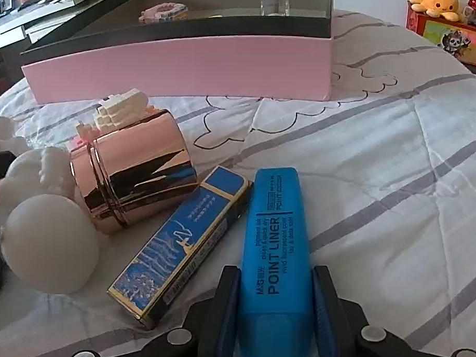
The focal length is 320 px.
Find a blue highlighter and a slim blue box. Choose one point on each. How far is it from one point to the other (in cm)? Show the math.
Blue highlighter: pixel (276, 235), depth ~ 11.8 cm
Slim blue box: pixel (180, 246), depth ~ 12.1 cm
Difference across the image ~ 3.8 cm
Depth difference = 12.1 - 11.8 = 0.3 cm
Total distance = sqrt(difference across the image**2 + depth difference**2) = sqrt(3.8**2 + 0.3**2) = 3.8 cm
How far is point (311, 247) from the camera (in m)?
0.129
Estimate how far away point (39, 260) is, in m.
0.100
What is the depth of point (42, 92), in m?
0.233
